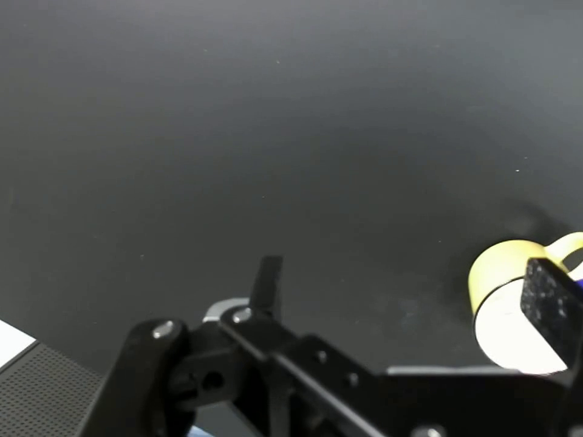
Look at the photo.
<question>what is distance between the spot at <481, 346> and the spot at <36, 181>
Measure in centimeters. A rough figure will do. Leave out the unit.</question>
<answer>50</answer>
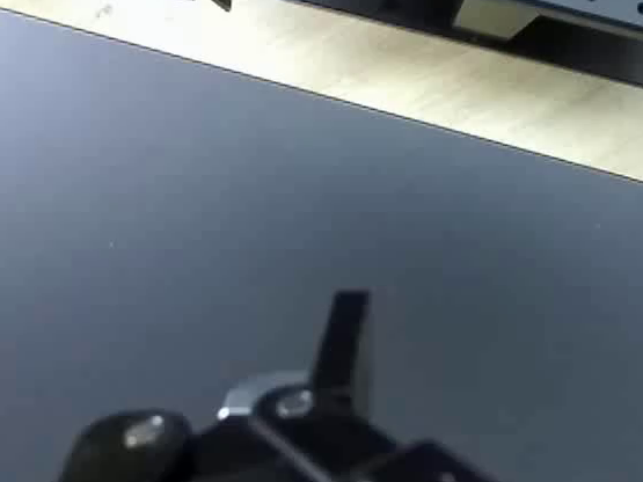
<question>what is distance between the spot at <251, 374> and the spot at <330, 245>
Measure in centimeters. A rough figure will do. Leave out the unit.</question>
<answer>9</answer>
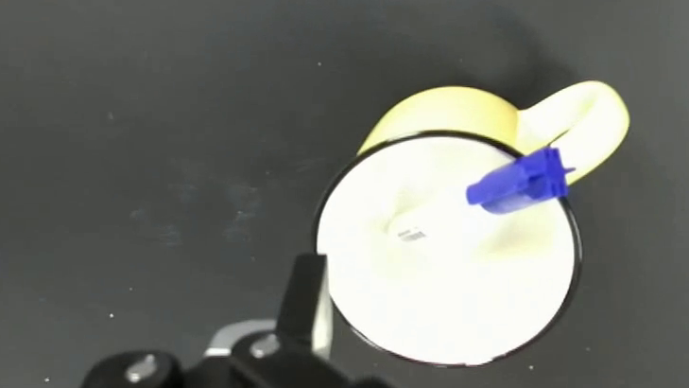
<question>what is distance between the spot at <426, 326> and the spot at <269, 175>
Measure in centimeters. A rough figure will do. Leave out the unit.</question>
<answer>13</answer>
